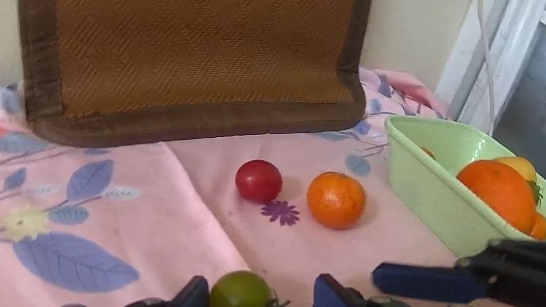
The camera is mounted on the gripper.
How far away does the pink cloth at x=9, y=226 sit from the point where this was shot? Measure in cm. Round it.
It's roughly 16 cm from the lens.
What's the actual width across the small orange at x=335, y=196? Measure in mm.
Probably around 38 mm.
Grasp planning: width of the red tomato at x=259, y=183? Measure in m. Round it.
Roughly 0.03 m.
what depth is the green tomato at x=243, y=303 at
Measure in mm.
About 141 mm.
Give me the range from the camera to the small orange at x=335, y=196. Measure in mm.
Approximately 220 mm.
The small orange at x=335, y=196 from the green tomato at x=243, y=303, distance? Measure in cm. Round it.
Estimated: 10 cm.
